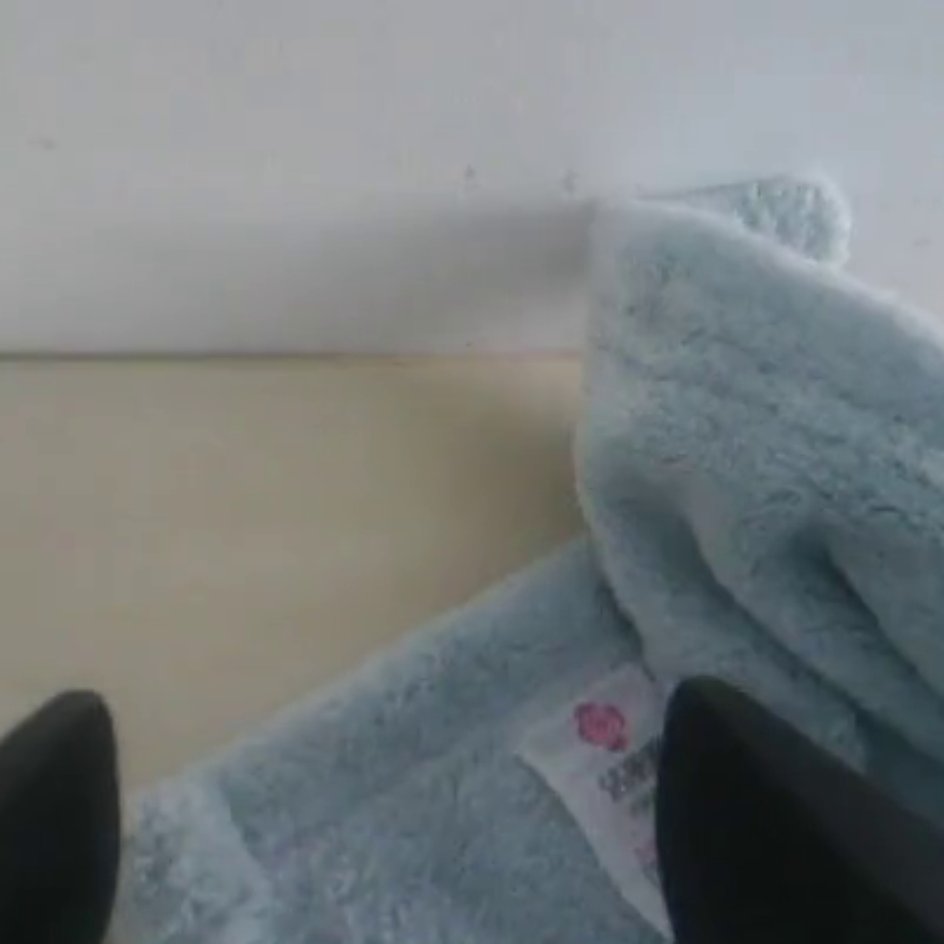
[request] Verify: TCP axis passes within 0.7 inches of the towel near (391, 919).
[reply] no
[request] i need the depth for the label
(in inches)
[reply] In camera coordinates, the label has a depth of 7.1 inches.
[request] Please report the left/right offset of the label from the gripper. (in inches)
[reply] Taken left-right from the claw, the label is located 1.2 inches right.
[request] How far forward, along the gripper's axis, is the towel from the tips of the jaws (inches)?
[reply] The axial distance from the jaws to the towel is 1.2 inches.
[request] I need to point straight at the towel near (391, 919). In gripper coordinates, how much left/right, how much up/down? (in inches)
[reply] The alignment correction needed for the towel near (391, 919) in the gripper's frame is 0.1 inches left and 1.5 inches down.
